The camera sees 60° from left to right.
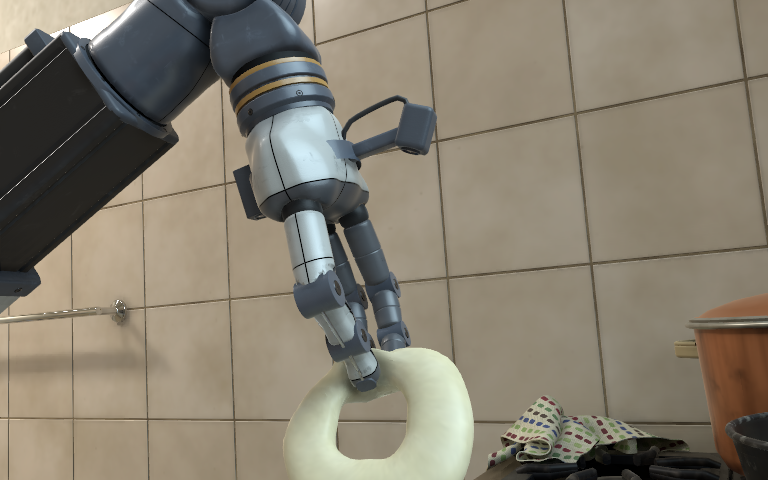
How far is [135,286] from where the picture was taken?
140.3 centimetres

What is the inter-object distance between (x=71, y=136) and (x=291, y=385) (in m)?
0.866

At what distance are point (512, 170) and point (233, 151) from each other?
563mm

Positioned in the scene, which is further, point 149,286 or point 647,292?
point 149,286

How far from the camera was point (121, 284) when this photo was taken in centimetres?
142.3

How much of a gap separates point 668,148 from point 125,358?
1.109 m

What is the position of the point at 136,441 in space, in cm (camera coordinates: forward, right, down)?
(136.6, -50.3, 41.0)

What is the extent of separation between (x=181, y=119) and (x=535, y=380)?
87.4cm

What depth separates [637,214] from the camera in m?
0.947

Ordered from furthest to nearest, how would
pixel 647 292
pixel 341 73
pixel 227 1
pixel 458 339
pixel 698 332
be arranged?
1. pixel 341 73
2. pixel 458 339
3. pixel 647 292
4. pixel 698 332
5. pixel 227 1

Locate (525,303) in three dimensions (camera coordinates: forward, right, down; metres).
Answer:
(1.012, 0.213, 0.096)

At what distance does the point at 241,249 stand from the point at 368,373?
95.6 cm

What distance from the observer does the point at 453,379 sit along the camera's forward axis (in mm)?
350

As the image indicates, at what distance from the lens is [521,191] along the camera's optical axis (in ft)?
3.376

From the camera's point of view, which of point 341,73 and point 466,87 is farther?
point 341,73

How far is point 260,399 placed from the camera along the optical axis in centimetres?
122.9

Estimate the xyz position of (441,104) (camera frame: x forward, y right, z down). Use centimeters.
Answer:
(110.4, 9.5, -22.3)

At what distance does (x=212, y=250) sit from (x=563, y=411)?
0.738 m

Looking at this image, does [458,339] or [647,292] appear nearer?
[647,292]

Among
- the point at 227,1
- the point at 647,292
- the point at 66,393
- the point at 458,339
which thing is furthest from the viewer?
the point at 66,393

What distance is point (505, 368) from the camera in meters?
1.019

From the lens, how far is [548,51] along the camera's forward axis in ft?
3.368

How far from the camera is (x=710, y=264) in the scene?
0.899m
